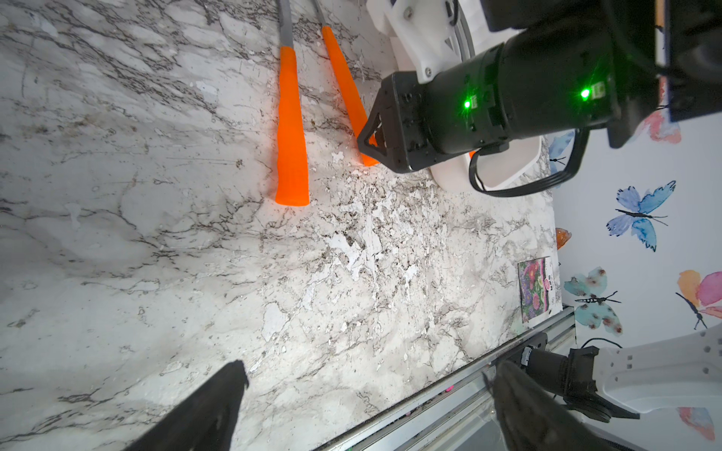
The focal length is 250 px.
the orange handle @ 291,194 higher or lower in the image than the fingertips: Higher.
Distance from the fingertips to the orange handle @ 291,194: 7 inches.
